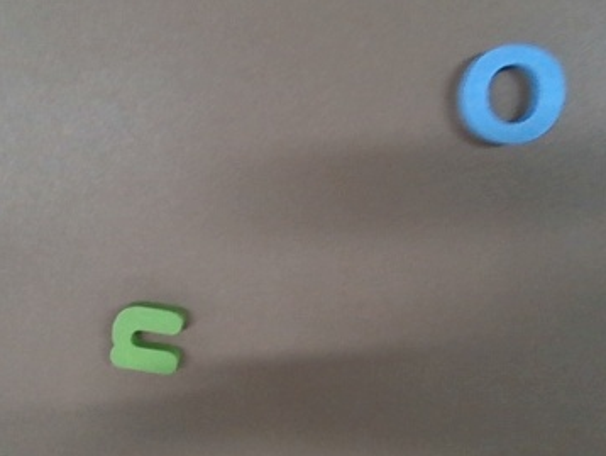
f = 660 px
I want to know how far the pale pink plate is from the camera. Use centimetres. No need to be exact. not in frame
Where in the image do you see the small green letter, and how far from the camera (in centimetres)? x=129, y=336, 23 centimetres
